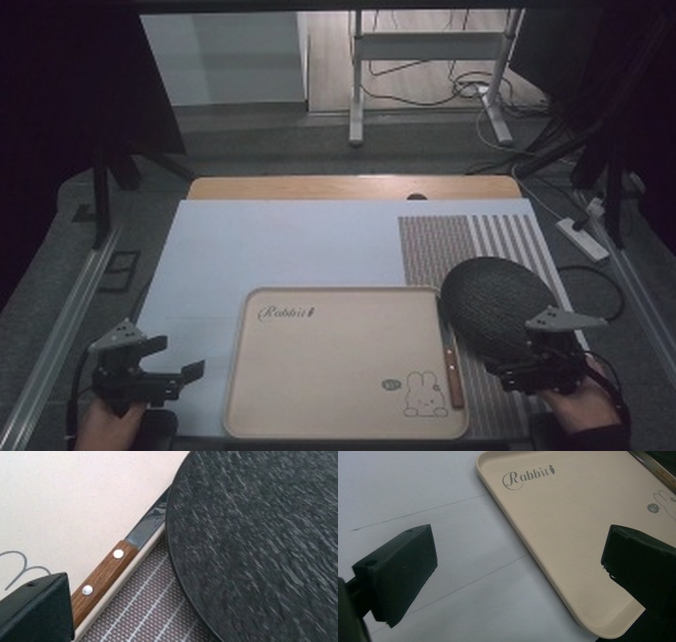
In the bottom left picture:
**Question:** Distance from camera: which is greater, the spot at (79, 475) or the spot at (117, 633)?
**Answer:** the spot at (79, 475)

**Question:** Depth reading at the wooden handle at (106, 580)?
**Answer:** 17.0 cm

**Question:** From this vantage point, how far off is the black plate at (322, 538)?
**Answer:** 16.4 cm

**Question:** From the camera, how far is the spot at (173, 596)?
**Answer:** 17.3 cm

